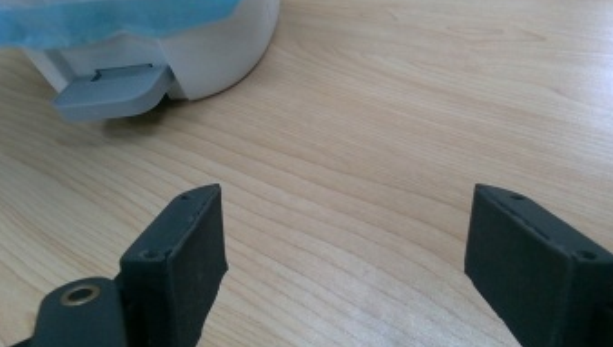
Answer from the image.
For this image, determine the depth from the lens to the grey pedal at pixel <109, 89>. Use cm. 23.5 centimetres or so.
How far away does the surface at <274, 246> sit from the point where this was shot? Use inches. The surface at <274, 246> sits about 6.9 inches away.
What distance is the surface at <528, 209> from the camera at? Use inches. About 3.3 inches from the camera.
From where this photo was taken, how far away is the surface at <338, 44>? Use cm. The depth is 28.2 centimetres.
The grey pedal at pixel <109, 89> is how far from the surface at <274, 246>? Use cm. Best guess: 14.4 centimetres.
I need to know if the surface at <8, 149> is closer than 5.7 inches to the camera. Nope
